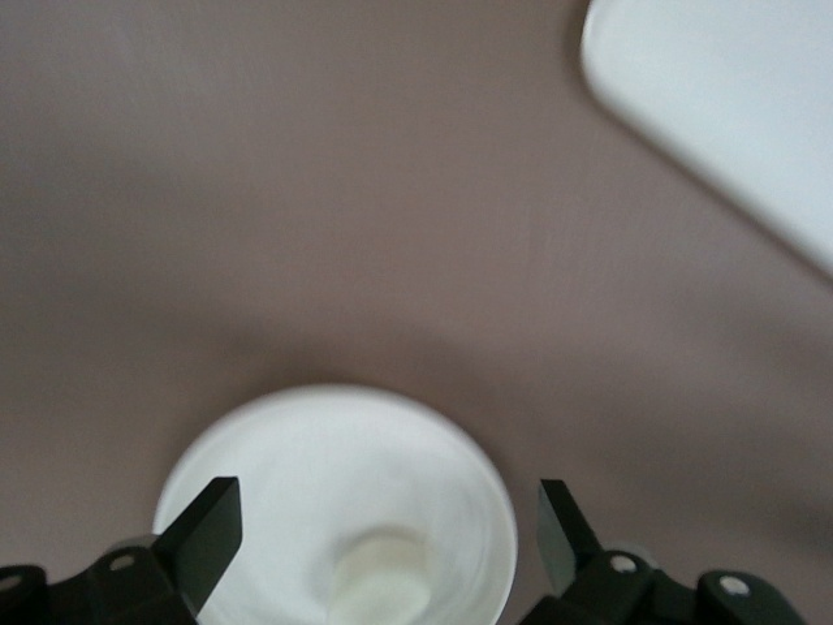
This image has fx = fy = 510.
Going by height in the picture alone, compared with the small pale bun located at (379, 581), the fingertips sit higher.
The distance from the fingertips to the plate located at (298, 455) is 12.2 cm.
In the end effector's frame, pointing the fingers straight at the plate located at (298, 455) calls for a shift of 5.6 cm to the left and 2.1 cm down.
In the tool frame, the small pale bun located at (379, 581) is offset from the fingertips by 1.3 cm to the left, 9.5 cm down and 10.9 cm forward.
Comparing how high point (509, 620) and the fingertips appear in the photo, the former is lower.
